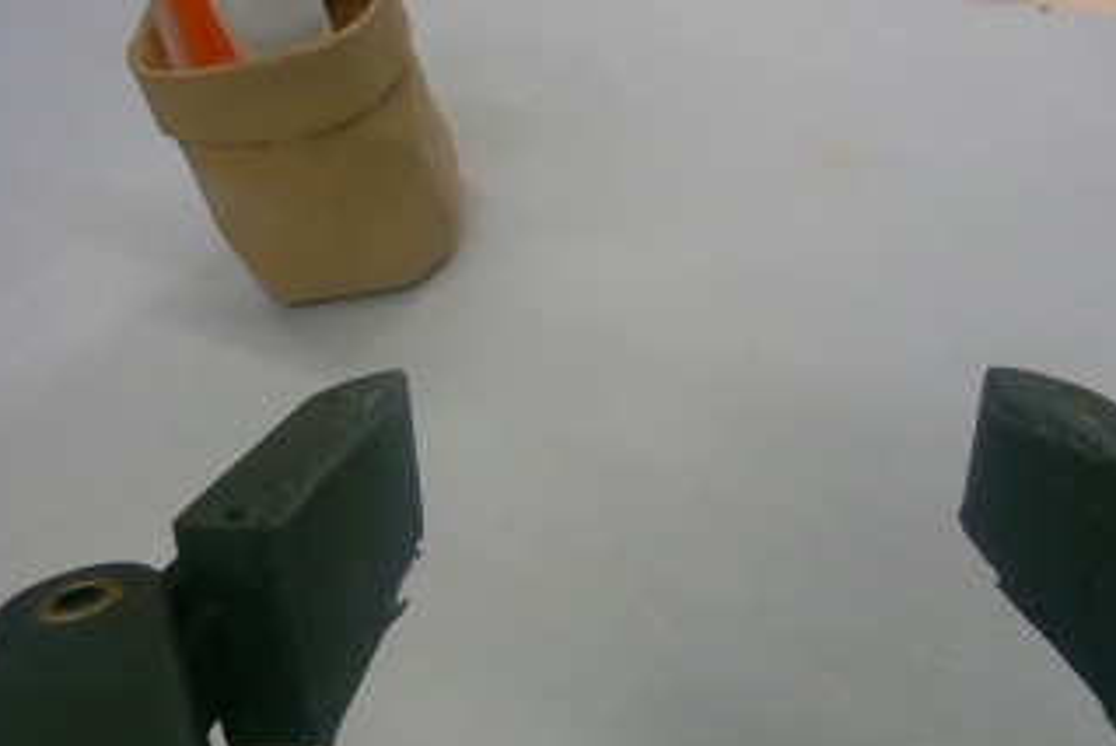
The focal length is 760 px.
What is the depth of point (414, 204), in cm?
21.9
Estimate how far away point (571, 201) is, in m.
0.259
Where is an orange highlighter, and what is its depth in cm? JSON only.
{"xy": [194, 40], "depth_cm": 19.0}
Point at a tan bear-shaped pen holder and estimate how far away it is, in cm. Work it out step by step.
Position in the image: (309, 131)
Edges: (196, 179), (430, 96)
Apparent size = sqrt((430 - 196)^2 + (179 - 96)^2) = 248 px
Actual size ≈ 6.6 cm
Distance = focal length * actual size / apparent size = 760 * 6.6 / 248 = 20.2 cm
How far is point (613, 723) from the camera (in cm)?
14.8
